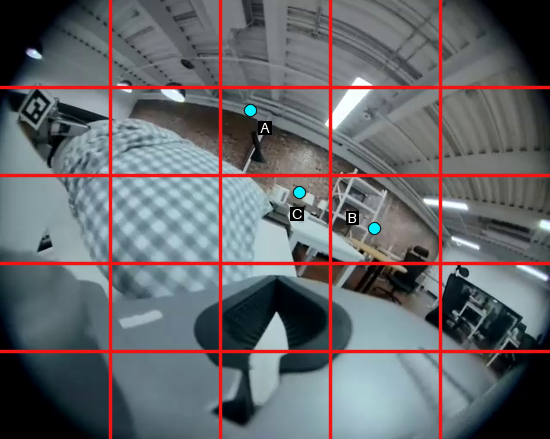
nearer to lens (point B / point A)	Point A
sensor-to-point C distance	3.02 m
